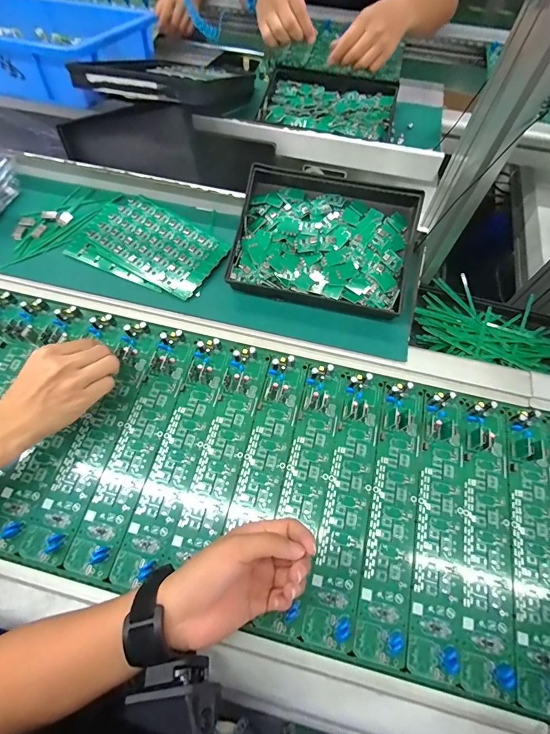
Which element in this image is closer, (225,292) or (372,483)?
(372,483)

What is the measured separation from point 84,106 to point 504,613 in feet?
2.779

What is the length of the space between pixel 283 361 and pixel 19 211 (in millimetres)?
469

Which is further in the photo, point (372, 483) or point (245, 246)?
point (245, 246)

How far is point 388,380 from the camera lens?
0.436 meters

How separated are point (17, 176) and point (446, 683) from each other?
0.816 m

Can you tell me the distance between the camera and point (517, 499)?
380 millimetres

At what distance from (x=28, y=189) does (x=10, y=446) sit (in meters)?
0.428

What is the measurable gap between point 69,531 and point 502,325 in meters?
0.654

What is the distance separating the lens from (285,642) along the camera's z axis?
0.326m

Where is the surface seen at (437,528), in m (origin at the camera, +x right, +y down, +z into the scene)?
(0.168, 0.167, 0.368)

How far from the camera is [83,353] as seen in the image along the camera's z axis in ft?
1.204

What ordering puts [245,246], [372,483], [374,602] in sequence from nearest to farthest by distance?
[374,602]
[372,483]
[245,246]

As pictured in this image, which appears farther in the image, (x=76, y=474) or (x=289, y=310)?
(x=289, y=310)

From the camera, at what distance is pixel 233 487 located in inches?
15.07

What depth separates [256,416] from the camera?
416 mm

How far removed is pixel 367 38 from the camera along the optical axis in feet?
2.000

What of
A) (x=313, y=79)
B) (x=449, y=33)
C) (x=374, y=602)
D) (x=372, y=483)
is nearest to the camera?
(x=374, y=602)

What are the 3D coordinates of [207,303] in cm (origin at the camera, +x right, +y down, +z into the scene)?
(-8.9, -8.5, 47.2)

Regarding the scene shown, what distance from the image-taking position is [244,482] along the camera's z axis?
0.385 metres

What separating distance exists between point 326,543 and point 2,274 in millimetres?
543

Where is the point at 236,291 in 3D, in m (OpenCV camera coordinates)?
(-0.051, -0.101, 0.474)

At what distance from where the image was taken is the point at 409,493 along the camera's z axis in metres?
0.381
